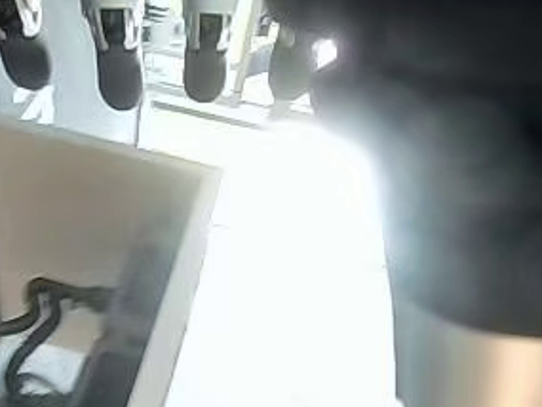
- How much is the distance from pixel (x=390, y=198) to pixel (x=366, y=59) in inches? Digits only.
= 0.6
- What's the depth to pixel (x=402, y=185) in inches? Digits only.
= 2.7
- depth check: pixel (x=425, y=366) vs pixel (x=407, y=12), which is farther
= pixel (x=425, y=366)
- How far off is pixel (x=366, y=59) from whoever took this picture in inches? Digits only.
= 2.6
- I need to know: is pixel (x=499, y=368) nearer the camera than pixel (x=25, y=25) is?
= Yes.
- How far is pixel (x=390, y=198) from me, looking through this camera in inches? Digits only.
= 2.8
